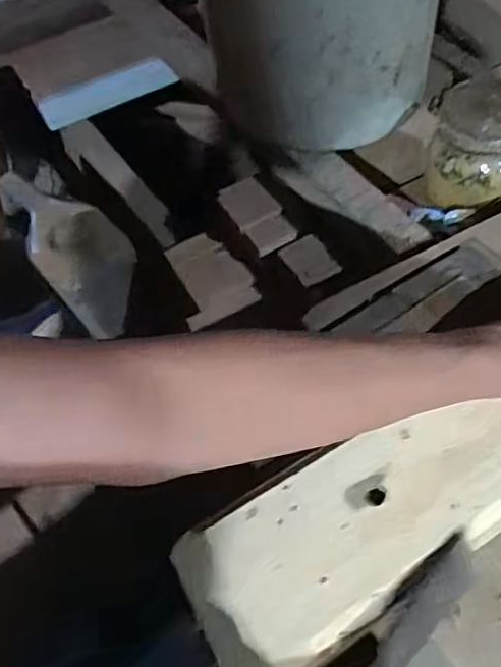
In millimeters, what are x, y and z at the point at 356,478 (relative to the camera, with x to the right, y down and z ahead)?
(69, 92, 398)

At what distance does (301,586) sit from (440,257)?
307 mm

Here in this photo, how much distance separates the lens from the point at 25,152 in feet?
4.052

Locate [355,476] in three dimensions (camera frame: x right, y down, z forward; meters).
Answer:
(0.068, 0.091, 0.398)

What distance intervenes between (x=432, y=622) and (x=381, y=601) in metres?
0.030

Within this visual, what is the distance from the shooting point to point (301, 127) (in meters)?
0.682

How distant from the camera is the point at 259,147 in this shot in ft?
2.412

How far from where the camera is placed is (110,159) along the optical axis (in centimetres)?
110.7

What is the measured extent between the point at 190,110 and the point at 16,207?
0.643 metres

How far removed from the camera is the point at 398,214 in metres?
0.622

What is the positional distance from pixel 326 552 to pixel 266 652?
0.061 metres

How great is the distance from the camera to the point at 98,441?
0.288 m

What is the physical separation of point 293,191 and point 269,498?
439mm

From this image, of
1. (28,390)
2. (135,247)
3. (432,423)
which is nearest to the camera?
(28,390)

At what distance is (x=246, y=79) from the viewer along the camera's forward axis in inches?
26.66

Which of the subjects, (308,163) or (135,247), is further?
(135,247)

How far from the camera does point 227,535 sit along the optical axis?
15.48 inches

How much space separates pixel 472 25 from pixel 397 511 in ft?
3.094

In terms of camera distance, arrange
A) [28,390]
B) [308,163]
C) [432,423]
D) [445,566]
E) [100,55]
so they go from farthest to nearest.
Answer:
[100,55], [308,163], [432,423], [445,566], [28,390]

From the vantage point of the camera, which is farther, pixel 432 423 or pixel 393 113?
pixel 393 113

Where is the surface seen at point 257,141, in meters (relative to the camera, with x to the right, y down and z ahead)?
(0.009, -0.230, 0.731)

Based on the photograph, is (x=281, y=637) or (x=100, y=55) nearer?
(x=281, y=637)

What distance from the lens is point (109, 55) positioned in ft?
4.122
